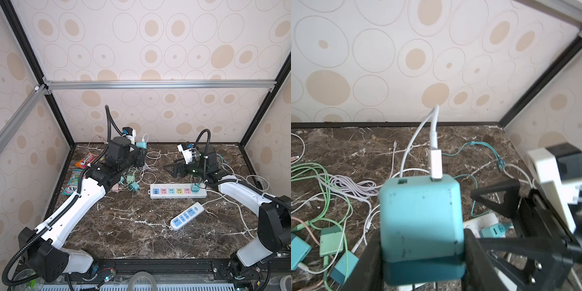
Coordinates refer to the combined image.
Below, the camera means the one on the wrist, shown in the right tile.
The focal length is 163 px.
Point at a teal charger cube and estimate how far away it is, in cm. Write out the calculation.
Position in the image: (420, 214)
Endpoints: (380, 232), (462, 226)
Span in pixels = √((462 - 380)² + (232 - 226)²) = 82 px
Actual span ≈ 3.9 cm
Depth = focal length × actual span / span in pixels = 163 × 3.9 / 82 = 7.8 cm
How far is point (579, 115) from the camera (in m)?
0.57
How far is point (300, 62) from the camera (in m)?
0.38
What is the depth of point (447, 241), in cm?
7.6
